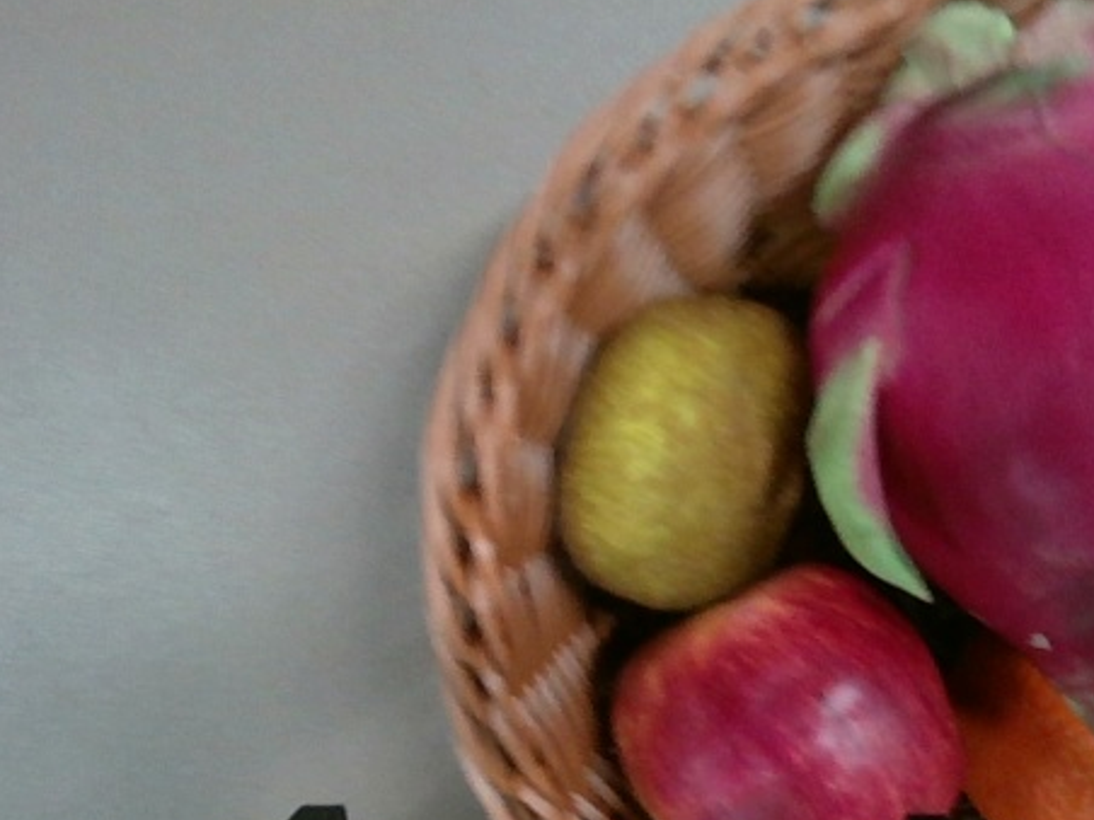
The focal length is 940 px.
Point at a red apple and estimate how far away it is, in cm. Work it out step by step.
Pixel: (782, 722)
Opposite edges: (650, 814), (936, 671)
Apparent size = sqrt((936 - 650)**2 + (814 - 671)**2) = 320 px
Physical size ~ 6.6 cm
Depth = focal length * physical size / apparent size = 940 * 6.6 / 320 = 19.4 cm
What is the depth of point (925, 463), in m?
0.17
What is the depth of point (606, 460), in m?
0.18
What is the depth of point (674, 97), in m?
0.18
